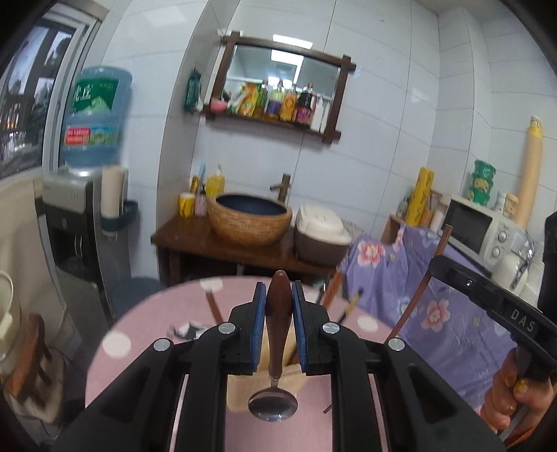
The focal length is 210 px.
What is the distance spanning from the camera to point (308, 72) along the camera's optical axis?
94.9 cm

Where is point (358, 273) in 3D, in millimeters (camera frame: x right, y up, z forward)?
(333, -169, 843)

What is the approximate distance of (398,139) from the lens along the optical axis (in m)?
1.097

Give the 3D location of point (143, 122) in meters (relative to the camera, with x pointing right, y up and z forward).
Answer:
(-0.540, 0.441, 0.641)

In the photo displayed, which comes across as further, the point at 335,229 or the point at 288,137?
the point at 288,137

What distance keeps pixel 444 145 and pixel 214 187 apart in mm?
1443

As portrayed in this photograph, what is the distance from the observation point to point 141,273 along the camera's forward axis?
0.891m

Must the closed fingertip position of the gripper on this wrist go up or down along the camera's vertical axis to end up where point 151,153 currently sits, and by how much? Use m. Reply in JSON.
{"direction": "up", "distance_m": 0.353}

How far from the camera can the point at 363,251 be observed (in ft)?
2.870

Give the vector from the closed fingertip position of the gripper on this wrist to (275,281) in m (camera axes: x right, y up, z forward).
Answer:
(-0.001, 0.008, -0.017)

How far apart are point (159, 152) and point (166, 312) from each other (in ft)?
1.972

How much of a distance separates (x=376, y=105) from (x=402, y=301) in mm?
1123

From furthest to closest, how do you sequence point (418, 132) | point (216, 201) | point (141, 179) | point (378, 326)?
point (418, 132)
point (216, 201)
point (141, 179)
point (378, 326)

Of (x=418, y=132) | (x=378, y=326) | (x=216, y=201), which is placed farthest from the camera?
(x=418, y=132)

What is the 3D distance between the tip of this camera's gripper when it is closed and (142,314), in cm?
45.3

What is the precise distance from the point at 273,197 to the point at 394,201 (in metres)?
0.798

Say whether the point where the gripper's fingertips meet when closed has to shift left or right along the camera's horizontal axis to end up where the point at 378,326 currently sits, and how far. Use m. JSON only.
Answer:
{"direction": "right", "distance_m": 0.303}

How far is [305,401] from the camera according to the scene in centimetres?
31.2

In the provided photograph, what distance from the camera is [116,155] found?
2.206 feet

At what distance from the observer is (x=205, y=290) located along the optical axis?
0.560 meters

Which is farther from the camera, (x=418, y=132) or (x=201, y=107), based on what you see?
(x=418, y=132)

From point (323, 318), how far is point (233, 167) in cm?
114.2

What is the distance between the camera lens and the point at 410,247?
3.352 feet

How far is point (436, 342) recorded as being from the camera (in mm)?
613

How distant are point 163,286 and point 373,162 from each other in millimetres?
1328

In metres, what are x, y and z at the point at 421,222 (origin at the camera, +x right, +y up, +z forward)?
(0.849, 0.065, 1.065)

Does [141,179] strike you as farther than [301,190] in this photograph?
No
